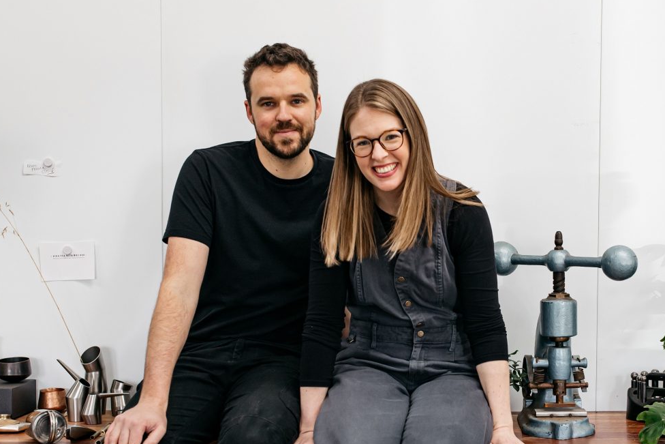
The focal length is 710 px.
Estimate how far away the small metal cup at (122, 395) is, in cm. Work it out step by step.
Edge pixels: (122, 380), (114, 416)
Actual size ≈ 10.4 cm
Size in pixels = √((122 − 114)² + (416 − 380)²) = 37 px
Depth = focal length × actual size / size in pixels = 710 × 10.4 / 37 = 199.6 cm
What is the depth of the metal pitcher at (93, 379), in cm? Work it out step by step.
Edge pixels: (89, 347), (102, 414)
Actual size ≈ 19.6 cm
Size in pixels = √((102 − 89)² + (414 − 347)²) = 68 px
Depth = focal length × actual size / size in pixels = 710 × 19.6 / 68 = 204.6 cm
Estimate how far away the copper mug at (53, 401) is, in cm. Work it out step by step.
Edge pixels: (38, 399), (66, 399)
Actual size ≈ 8.1 cm
Size in pixels = 66 − 38 = 28 px
Depth = focal length × actual size / size in pixels = 710 × 8.1 / 28 = 205.4 cm
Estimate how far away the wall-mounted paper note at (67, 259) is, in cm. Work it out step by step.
Edge pixels: (39, 261), (95, 261)
Actual size ≈ 16.8 cm
Size in pixels = 95 − 39 = 56 px
Depth = focal length × actual size / size in pixels = 710 × 16.8 / 56 = 213.0 cm
